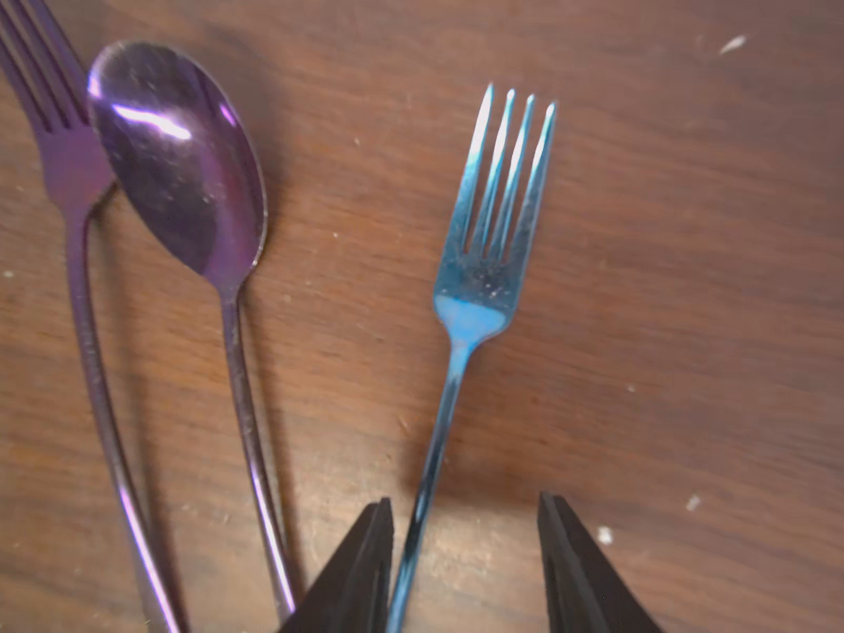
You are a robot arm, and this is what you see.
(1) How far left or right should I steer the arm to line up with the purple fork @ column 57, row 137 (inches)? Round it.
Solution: About 5 inches left, I think.
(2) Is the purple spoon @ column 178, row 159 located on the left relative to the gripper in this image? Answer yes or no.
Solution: yes
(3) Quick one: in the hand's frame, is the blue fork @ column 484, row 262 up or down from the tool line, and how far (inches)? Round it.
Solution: Shift 2 inches up.
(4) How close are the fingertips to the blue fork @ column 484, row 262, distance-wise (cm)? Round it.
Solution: It measures 7 centimeters.
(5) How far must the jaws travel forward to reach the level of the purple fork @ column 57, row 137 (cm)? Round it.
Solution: 5 centimeters forward.
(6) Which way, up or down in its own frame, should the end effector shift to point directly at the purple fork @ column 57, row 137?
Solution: It's up.
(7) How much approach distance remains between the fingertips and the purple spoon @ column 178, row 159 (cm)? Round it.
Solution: 3 centimeters along the approach axis.
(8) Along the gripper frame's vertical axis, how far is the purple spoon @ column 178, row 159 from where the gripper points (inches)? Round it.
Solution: You'd move 3 inches up.
